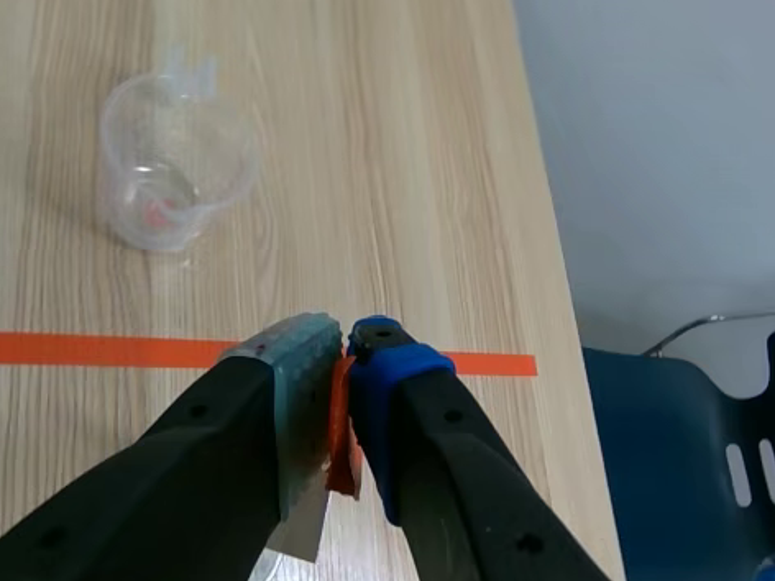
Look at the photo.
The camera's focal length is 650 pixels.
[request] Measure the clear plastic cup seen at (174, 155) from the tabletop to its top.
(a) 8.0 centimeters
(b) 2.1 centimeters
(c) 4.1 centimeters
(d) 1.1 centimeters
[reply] (a) 8.0 centimeters
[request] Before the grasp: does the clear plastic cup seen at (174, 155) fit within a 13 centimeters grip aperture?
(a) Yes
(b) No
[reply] (a) Yes
